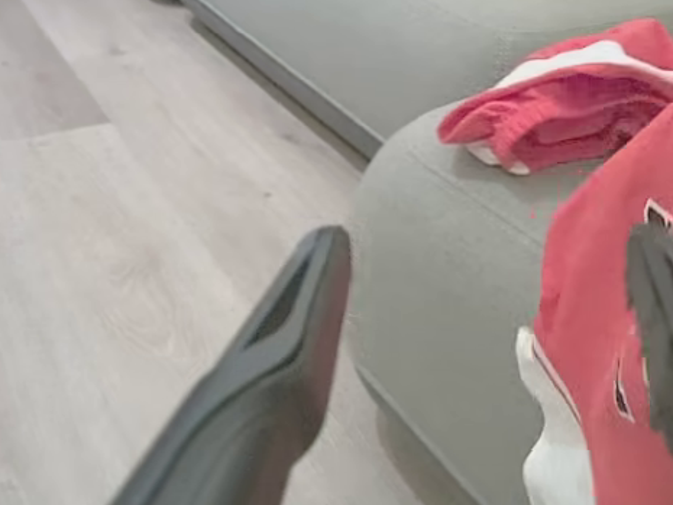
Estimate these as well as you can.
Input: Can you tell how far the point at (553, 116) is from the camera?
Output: I'd estimate 46.8 centimeters.
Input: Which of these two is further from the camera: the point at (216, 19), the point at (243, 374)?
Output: The point at (216, 19), by depth.
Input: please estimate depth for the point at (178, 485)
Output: Around 7.6 centimeters.
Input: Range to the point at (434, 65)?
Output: Maybe 88.6 centimeters.
